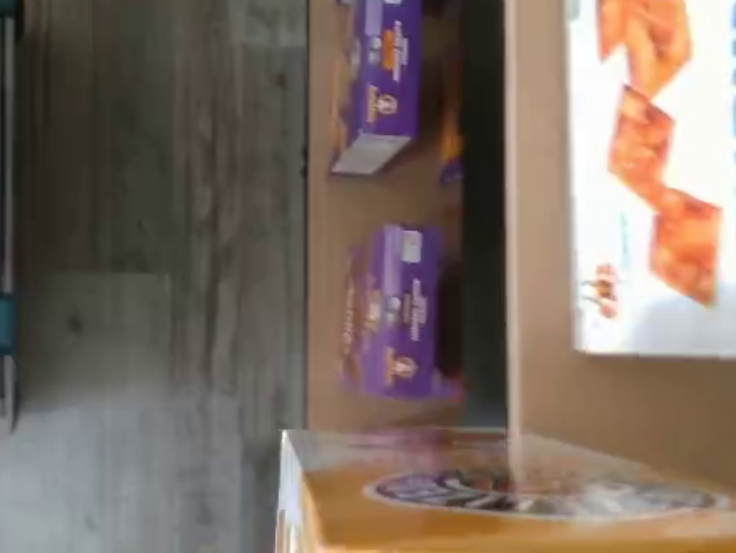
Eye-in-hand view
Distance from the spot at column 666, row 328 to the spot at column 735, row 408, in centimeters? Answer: 9.2
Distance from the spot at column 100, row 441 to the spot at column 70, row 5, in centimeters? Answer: 45.5
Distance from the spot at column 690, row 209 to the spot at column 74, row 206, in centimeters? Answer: 85.8
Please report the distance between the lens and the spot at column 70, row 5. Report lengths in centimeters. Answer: 105.0
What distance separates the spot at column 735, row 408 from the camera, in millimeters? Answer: 360
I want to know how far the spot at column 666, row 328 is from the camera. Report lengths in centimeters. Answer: 28.6
